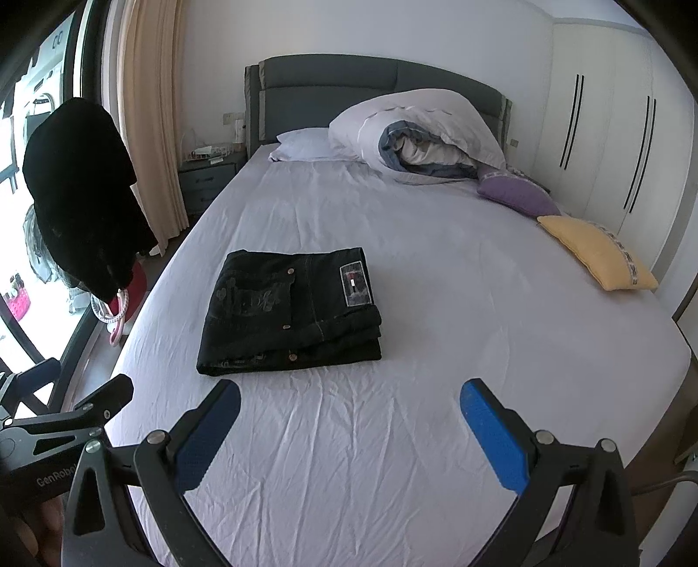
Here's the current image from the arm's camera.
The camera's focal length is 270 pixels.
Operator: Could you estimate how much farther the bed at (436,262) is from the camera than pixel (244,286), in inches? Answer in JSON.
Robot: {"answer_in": 7.6}
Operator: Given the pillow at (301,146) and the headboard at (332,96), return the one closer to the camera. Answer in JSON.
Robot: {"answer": "pillow"}
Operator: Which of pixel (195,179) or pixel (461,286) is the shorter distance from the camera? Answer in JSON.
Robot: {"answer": "pixel (461,286)"}
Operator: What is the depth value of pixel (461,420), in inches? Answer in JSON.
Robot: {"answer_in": 11.9}
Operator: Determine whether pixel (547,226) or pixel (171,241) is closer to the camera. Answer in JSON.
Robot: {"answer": "pixel (547,226)"}
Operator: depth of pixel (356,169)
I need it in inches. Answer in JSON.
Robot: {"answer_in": 44.7}
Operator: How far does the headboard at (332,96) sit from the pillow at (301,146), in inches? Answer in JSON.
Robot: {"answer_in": 27.7}
